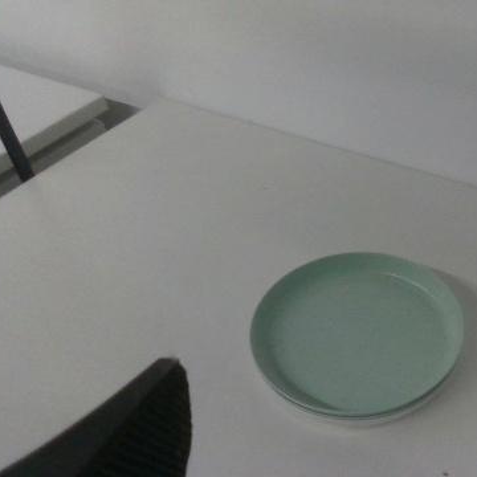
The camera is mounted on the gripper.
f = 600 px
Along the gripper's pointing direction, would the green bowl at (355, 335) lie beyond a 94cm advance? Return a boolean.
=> False
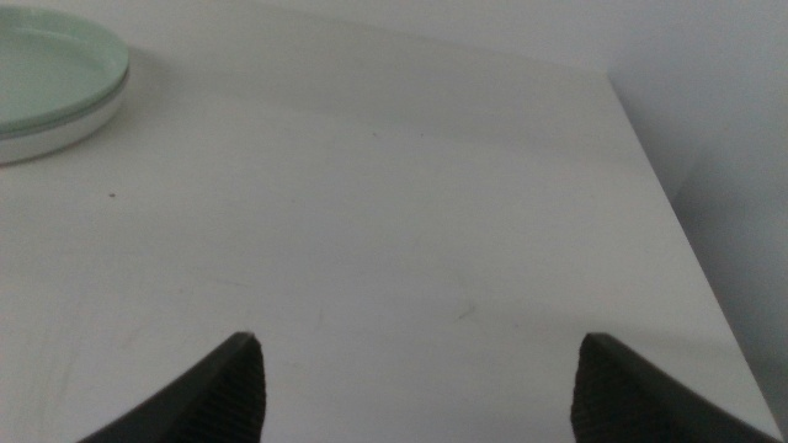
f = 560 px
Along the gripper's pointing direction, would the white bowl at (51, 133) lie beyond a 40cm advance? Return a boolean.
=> False
